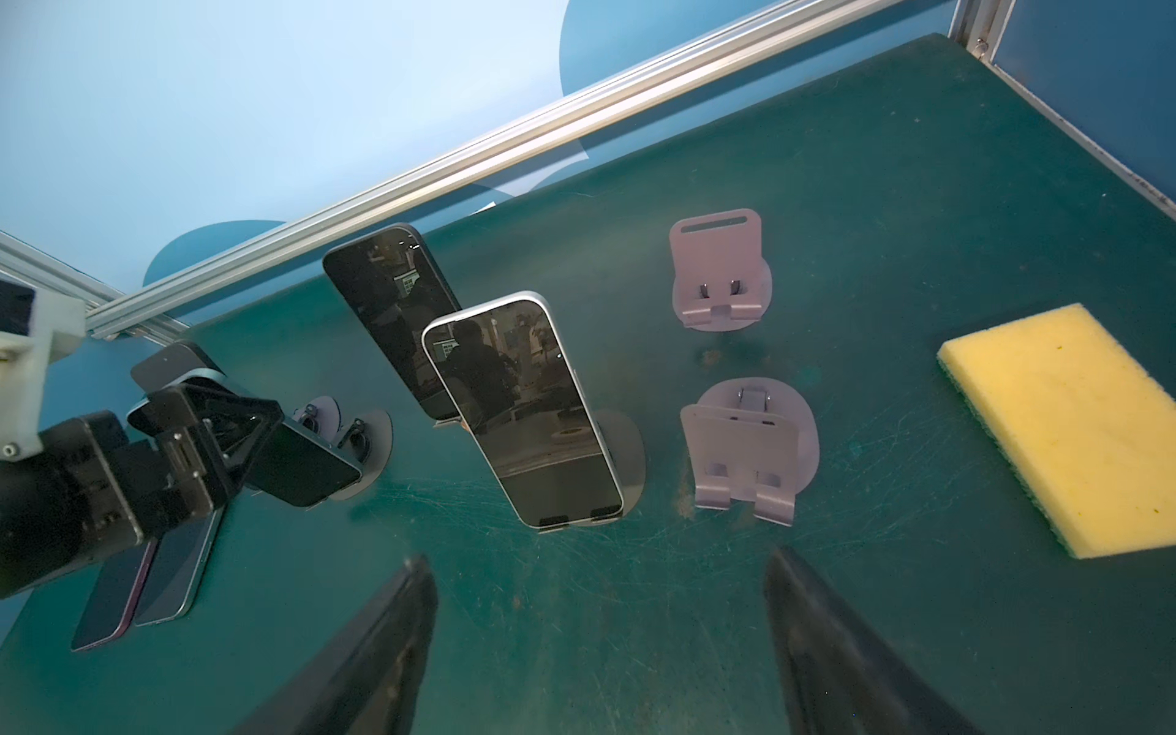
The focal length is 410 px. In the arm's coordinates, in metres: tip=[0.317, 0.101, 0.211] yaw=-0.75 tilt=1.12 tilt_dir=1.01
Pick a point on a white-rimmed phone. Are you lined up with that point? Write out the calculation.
White-rimmed phone: at (492, 345)
Going straight down, the gripper lands at: (706, 618)
Gap right in the image ~ -0.070 m
Gap up in the image ~ 0.106 m
Image right, in the arm's axes = (cos(yaw), sin(yaw)) = (cos(-0.75), sin(-0.75)) = (0.732, -0.682)
Image up, in the arm's axes = (-sin(yaw), cos(yaw)) = (0.682, 0.732)
Move = gap right * image right + gap up * image up = -0.070 * (0.732, -0.682) + 0.106 * (0.682, 0.732) = (0.021, 0.125) m
Goal = tip + move = (0.317, 0.101) + (0.021, 0.125) = (0.338, 0.226) m
Length of the move = sqrt(0.021**2 + 0.125**2) = 0.127 m
Lined up (within 0.02 m)? 0.127 >= 0.02, so no
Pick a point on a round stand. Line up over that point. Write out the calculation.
Round stand: at (377, 424)
Going straight down, the gripper lands at: (706, 618)
Gap right in the image ~ -0.305 m
Gap up in the image ~ 0.164 m
Image right, in the arm's axes = (cos(yaw), sin(yaw)) = (cos(-0.75), sin(-0.75)) = (0.732, -0.682)
Image up, in the arm's axes = (-sin(yaw), cos(yaw)) = (0.682, 0.732)
Move = gap right * image right + gap up * image up = -0.305 * (0.732, -0.682) + 0.164 * (0.682, 0.732) = (-0.111, 0.328) m
Goal = tip + move = (0.317, 0.101) + (-0.111, 0.328) = (0.206, 0.429) m
Length of the move = sqrt((-0.111)**2 + 0.328**2) = 0.346 m
Lined up before moving (within 0.02 m)? 0.346 >= 0.02, so no
